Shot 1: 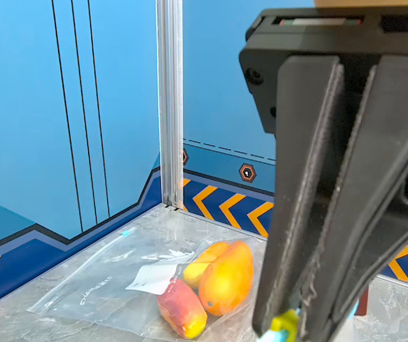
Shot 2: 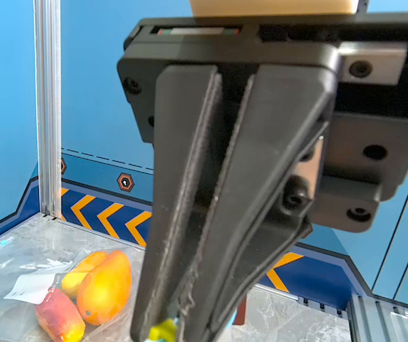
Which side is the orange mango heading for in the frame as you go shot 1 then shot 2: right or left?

left

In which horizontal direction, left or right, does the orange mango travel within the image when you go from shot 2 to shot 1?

right

